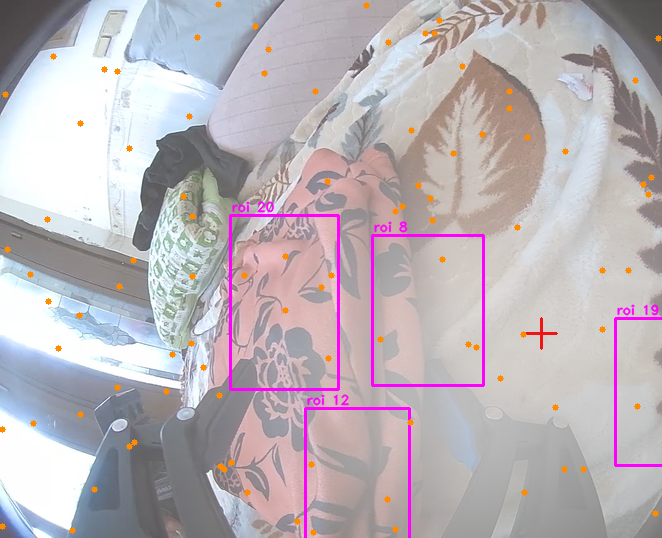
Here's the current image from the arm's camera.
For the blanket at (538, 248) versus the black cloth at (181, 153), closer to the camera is the blanket.
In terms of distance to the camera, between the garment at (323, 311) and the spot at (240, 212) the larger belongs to the spot at (240, 212).
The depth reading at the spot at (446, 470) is 3.4 inches.
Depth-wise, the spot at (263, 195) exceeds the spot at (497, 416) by 14.1 inches.
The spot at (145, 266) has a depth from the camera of 39.9 inches.
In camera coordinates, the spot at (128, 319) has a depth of 35.4 inches.
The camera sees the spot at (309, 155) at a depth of 11.9 inches.
